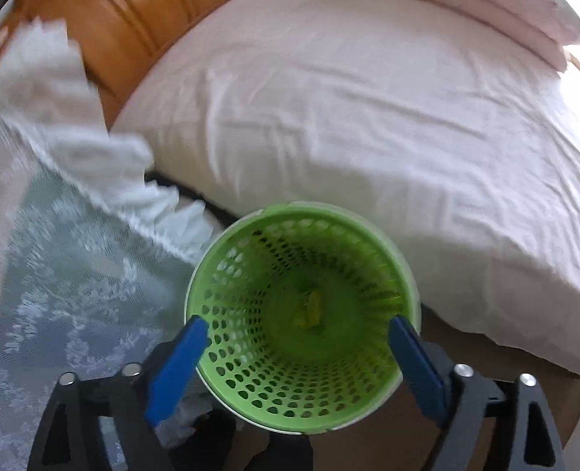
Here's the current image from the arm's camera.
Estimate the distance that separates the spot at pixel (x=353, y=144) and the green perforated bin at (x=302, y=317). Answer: I'd say 327 mm.
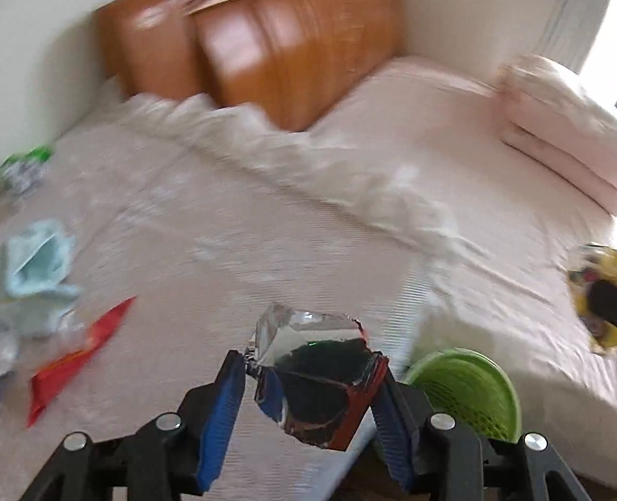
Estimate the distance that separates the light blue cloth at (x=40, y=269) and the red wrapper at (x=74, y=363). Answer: I'd say 106 mm.
